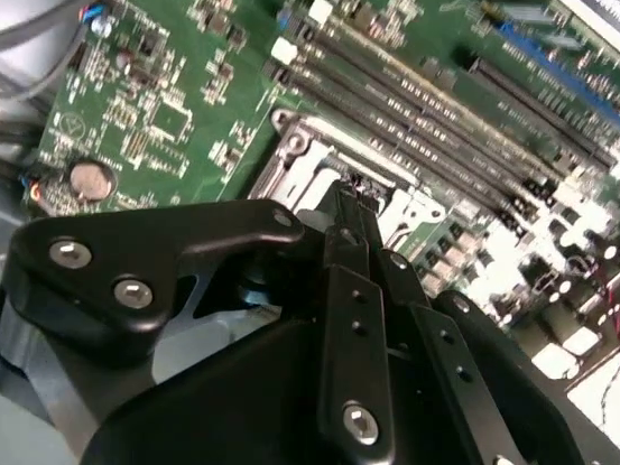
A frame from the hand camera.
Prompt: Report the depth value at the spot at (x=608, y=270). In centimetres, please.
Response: 23.7cm.

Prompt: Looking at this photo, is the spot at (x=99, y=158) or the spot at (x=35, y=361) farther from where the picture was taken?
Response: The spot at (x=99, y=158).

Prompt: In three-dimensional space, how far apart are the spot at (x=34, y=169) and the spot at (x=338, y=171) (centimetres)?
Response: 14.9cm.

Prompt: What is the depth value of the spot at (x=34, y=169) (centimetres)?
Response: 21.7cm.

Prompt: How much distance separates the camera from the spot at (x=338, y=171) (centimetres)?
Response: 21.7cm.

